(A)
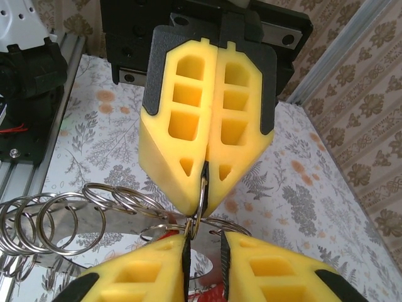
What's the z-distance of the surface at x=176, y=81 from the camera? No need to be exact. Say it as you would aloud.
Four inches
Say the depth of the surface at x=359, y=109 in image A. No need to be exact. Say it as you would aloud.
Twenty-eight inches
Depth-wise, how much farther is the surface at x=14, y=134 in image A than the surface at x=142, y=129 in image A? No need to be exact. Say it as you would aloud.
Twelve inches
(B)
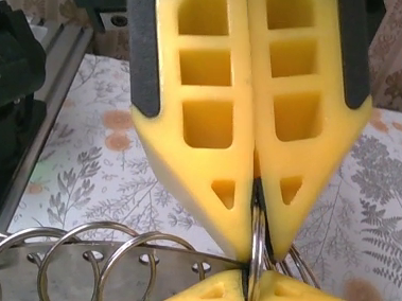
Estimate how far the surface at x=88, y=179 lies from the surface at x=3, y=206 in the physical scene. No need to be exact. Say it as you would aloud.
Three inches
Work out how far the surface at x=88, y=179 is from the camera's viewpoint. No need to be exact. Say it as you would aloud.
Seventeen inches
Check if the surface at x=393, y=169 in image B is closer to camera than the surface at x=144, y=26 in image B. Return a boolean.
False
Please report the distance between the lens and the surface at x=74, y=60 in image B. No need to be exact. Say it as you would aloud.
Twenty-three inches
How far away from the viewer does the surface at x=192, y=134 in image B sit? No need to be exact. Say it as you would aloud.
Four inches
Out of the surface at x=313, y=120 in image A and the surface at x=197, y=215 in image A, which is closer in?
The surface at x=197, y=215 in image A
